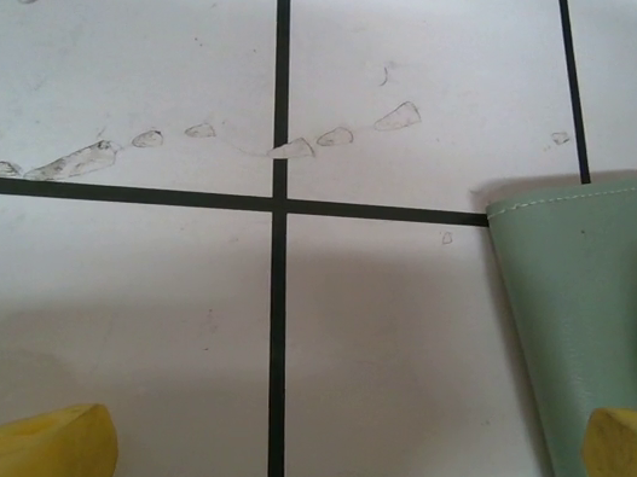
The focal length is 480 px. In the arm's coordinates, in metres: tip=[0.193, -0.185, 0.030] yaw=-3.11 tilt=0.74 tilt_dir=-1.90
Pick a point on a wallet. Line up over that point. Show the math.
Wallet: pixel (598, 259)
Going straight down, the gripper lands at: (317, 417)
Offset right in the image ≈ 0.075 m
Offset up in the image ≈ 0.042 m
Image right, in the arm's axes = (cos(yaw), sin(yaw)) = (cos(-3.11), sin(-3.11)) = (-1.000, -0.032)
Image up, in the arm's axes = (-sin(yaw), cos(yaw)) = (0.032, -1.000)
Move = offset right * image right + offset up * image up = 0.075 * (-1.000, -0.032) + 0.042 * (0.032, -1.000) = (-0.074, -0.044) m
Goal = tip + move = (0.193, -0.185) + (-0.074, -0.044) = (0.119, -0.229) m
Distance to move = sqrt((-0.074)^2 + (-0.044)^2) = 0.086 m
Lined up to begin with (within 0.02 m)? 0.086 >= 0.02, so no
